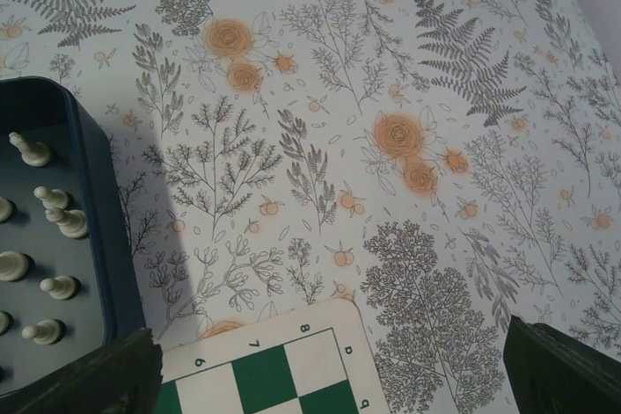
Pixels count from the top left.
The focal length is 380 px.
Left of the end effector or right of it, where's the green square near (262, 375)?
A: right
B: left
B: left

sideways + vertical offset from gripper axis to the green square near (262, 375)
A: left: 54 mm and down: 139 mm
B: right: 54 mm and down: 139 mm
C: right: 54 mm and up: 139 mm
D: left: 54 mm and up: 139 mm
A: left: 54 mm and down: 139 mm

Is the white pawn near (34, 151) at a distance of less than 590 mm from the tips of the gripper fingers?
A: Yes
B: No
A: Yes

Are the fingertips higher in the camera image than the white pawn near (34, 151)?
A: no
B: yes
A: no

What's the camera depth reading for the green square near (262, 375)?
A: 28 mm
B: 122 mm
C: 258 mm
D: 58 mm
C: 258 mm

